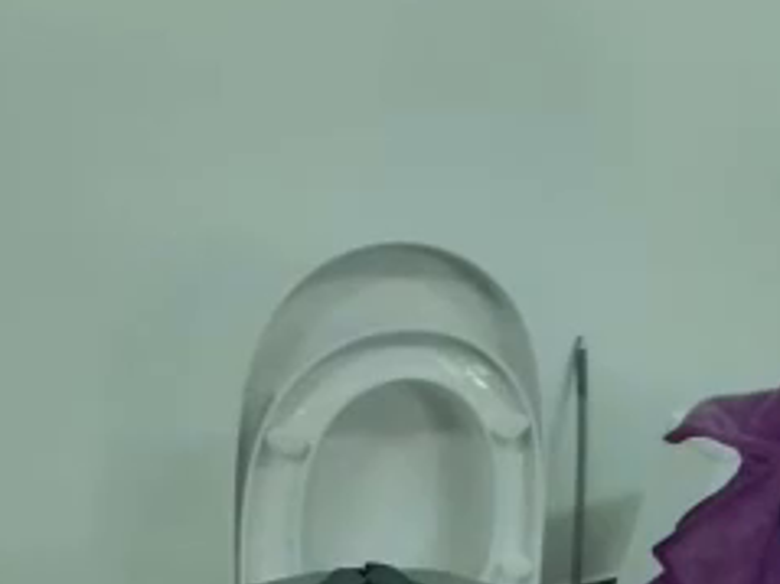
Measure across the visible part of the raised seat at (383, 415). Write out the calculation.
Actual size ≈ 34.7 cm
Edges: (239, 411), (536, 421)
Size in pixels = √((536 - 239)² + (421 - 411)²) = 297 px
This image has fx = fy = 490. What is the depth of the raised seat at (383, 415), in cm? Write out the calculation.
Distance from the camera = focal length · actual size / size in pixels = 490 · 34.7 / 297 = 57.2 cm
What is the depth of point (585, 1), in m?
0.784
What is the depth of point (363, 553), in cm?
62.0
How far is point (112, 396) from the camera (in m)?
0.866
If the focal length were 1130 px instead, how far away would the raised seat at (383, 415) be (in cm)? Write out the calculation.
Distance from the camera = focal length · actual size / size in pixels = 1130 · 34.7 / 297 = 132.0 cm
